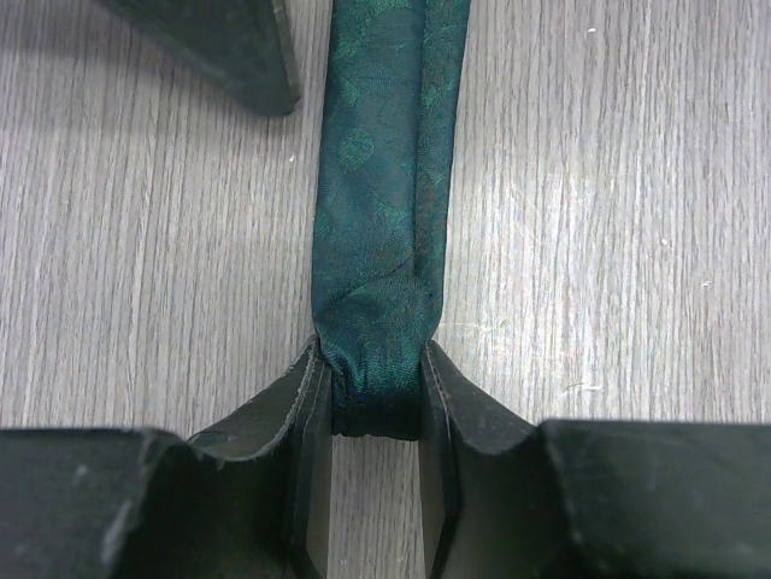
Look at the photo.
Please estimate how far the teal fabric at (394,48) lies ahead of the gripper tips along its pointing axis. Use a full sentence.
In the pointing direction, the distance still to close between the jaws and the teal fabric at (394,48) is 7.8 centimetres.
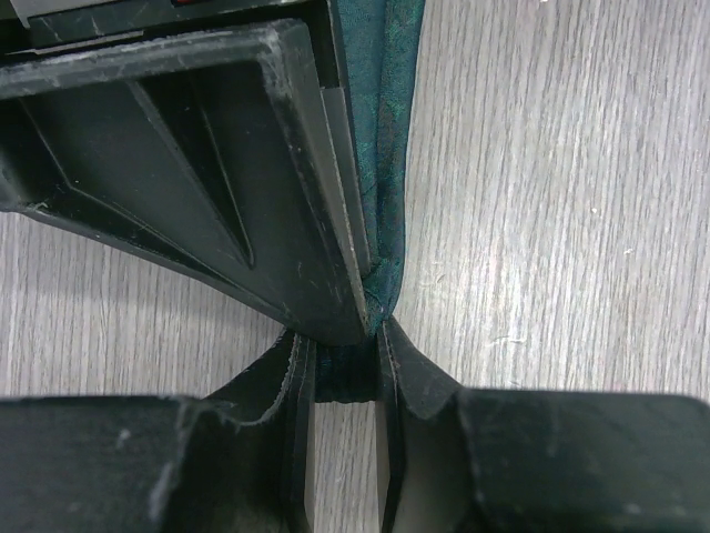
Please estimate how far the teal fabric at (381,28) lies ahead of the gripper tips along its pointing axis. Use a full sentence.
In the pointing direction, the distance still to close between the jaws and the teal fabric at (381,28) is 7.4 centimetres.
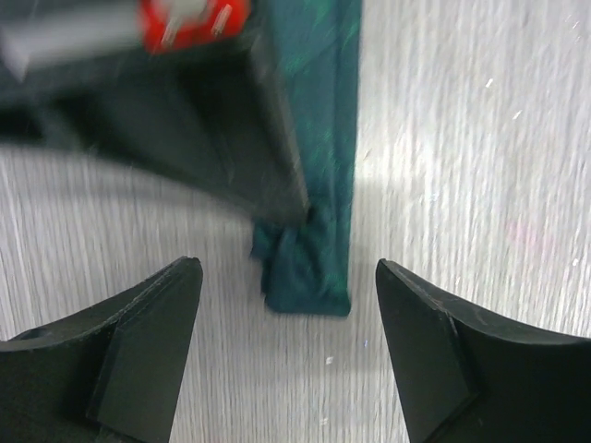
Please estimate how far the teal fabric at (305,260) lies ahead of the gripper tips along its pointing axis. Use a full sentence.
In the pointing direction, the distance still to close between the jaws and the teal fabric at (305,260) is 0.9 centimetres.
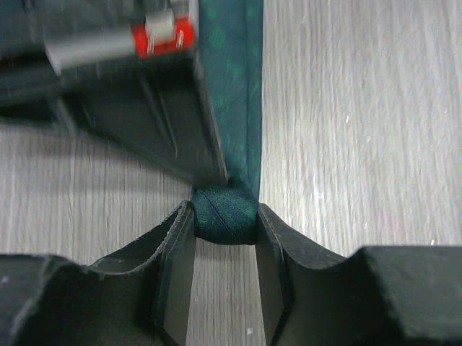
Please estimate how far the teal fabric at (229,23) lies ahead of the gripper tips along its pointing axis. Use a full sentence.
In the pointing direction, the distance still to close between the jaws and the teal fabric at (229,23) is 10.9 centimetres.
